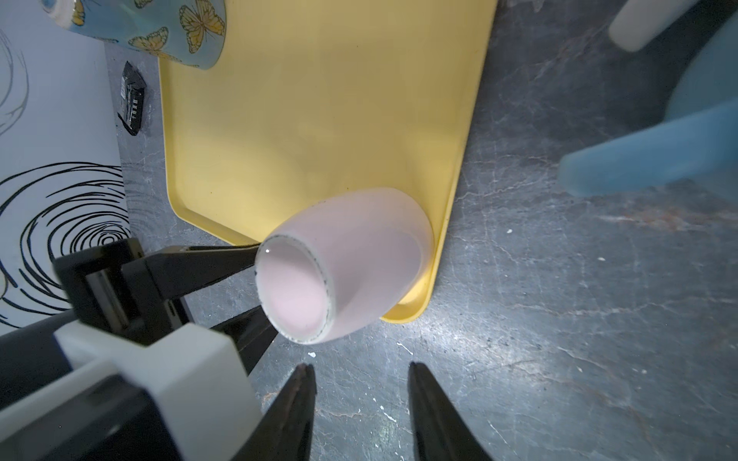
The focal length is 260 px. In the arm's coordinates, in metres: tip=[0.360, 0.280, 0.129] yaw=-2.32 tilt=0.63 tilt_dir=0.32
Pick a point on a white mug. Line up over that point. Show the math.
White mug: at (347, 256)
Spot straight below the gripper: (442, 277)
Offset right in the image ≈ -0.021 m
Offset up in the image ≈ 0.034 m
Image right, in the arm's axes = (cos(yaw), sin(yaw)) = (cos(-2.32), sin(-2.32)) = (-0.681, -0.732)
Image up, in the arm's axes = (-sin(yaw), cos(yaw)) = (0.732, -0.681)
Move = offset right × image right + offset up × image up = -0.021 × (-0.681, -0.732) + 0.034 × (0.732, -0.681) = (0.039, -0.008) m
Target = tip + move = (0.360, 0.280) + (0.039, -0.008) = (0.399, 0.272) m
Distance to move = √(0.039² + (-0.008)²) = 0.040 m
Lined up before the move (within 0.02 m)? 0.040 ≥ 0.02, so no
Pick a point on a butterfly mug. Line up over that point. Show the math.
Butterfly mug: at (173, 29)
Spot straight below the gripper: (442, 277)
Offset right in the image ≈ -0.235 m
Offset up in the image ≈ 0.191 m
Image right, in the arm's axes = (cos(yaw), sin(yaw)) = (cos(-2.32), sin(-2.32)) = (-0.681, -0.732)
Image up, in the arm's axes = (-sin(yaw), cos(yaw)) = (0.732, -0.681)
Move = offset right × image right + offset up × image up = -0.235 × (-0.681, -0.732) + 0.191 × (0.732, -0.681) = (0.300, 0.042) m
Target = tip + move = (0.360, 0.280) + (0.300, 0.042) = (0.660, 0.322) m
Distance to move = √(0.300² + 0.042²) = 0.303 m
Lined up before the move (within 0.02 m)? 0.303 ≥ 0.02, so no
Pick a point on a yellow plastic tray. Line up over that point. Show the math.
Yellow plastic tray: at (331, 104)
Spot straight below the gripper: (442, 277)
Offset right in the image ≈ -0.095 m
Offset up in the image ≈ 0.123 m
Image right, in the arm's axes = (cos(yaw), sin(yaw)) = (cos(-2.32), sin(-2.32)) = (-0.681, -0.732)
Image up, in the arm's axes = (-sin(yaw), cos(yaw)) = (0.732, -0.681)
Move = offset right × image right + offset up × image up = -0.095 × (-0.681, -0.732) + 0.123 × (0.732, -0.681) = (0.155, -0.014) m
Target = tip + move = (0.360, 0.280) + (0.155, -0.014) = (0.515, 0.266) m
Distance to move = √(0.155² + (-0.014)²) = 0.156 m
Lined up before the move (within 0.02 m)? 0.156 ≥ 0.02, so no
